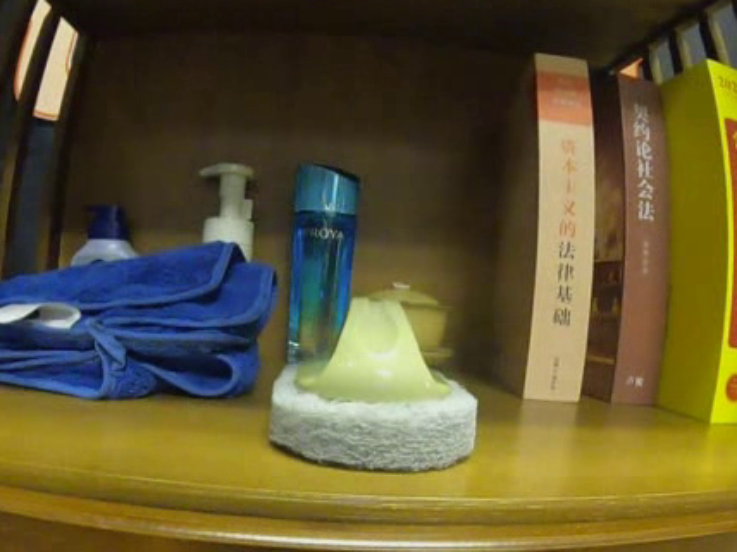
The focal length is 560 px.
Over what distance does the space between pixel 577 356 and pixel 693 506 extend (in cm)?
20.4

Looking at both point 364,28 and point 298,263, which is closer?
point 298,263

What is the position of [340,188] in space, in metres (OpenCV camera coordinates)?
(-0.022, -0.085, 0.465)

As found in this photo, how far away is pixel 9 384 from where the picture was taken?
0.25 m

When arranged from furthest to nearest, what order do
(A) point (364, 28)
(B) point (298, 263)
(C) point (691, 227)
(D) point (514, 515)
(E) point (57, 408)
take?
1. (A) point (364, 28)
2. (B) point (298, 263)
3. (C) point (691, 227)
4. (E) point (57, 408)
5. (D) point (514, 515)

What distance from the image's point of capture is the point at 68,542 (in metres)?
0.12

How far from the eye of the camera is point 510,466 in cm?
19.0

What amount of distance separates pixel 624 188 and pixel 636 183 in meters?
0.01

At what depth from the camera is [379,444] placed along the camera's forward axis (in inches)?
6.97

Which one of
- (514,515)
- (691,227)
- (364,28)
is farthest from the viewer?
(364,28)

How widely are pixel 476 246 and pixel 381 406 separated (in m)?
0.38

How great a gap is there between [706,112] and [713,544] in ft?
1.08

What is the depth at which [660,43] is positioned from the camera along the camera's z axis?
18.02 inches

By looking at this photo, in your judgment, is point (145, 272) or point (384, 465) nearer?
point (384, 465)

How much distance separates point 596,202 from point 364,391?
12.31 inches

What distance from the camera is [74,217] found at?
0.51 meters

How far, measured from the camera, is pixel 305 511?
5.66 inches

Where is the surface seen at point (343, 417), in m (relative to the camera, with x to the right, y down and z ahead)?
(-0.008, 0.053, 0.180)

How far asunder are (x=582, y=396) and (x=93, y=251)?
1.408 feet

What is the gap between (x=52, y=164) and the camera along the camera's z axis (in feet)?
1.58

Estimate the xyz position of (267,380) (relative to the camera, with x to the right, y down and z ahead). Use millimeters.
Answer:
(-63, 75, 346)

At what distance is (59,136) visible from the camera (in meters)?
0.49

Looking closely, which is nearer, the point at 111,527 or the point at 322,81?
the point at 111,527
